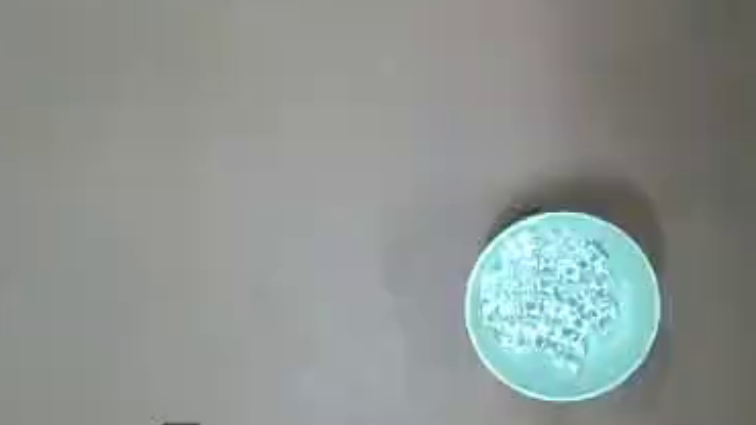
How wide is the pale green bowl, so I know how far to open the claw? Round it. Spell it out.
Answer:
Fourteen centimetres.
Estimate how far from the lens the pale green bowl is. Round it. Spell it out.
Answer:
Fifty-eight centimetres.
